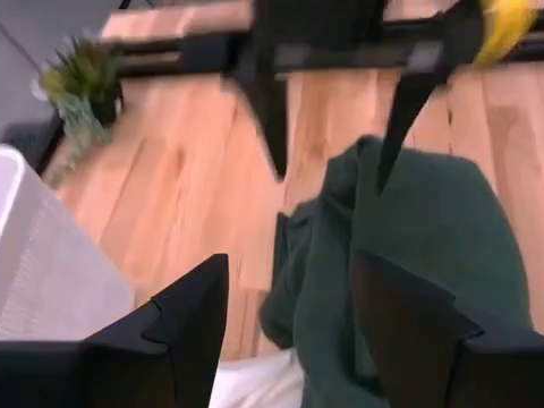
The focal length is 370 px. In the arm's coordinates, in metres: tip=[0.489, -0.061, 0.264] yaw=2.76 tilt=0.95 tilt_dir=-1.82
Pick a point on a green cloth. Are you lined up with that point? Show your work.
Green cloth: pixel (340, 221)
Spot straight below the gripper: (319, 373)
Offset right in the image: about 0.028 m
Offset up in the image: about 0.119 m
Image right, in the arm's axes = (cos(yaw), sin(yaw)) = (cos(2.76), sin(2.76)) = (-0.928, 0.372)
Image up, in the arm's axes = (-sin(yaw), cos(yaw)) = (-0.372, -0.928)
Move = offset right * image right + offset up * image up = 0.028 * (-0.928, 0.372) + 0.119 * (-0.372, -0.928) = (-0.070, -0.100) m
Goal = tip + move = (0.489, -0.061) + (-0.070, -0.100) = (0.419, -0.161) m
Distance to move = sqrt((-0.070)^2 + (-0.100)^2) = 0.122 m
Lined up (within 0.02 m)? 0.122 >= 0.02, so no
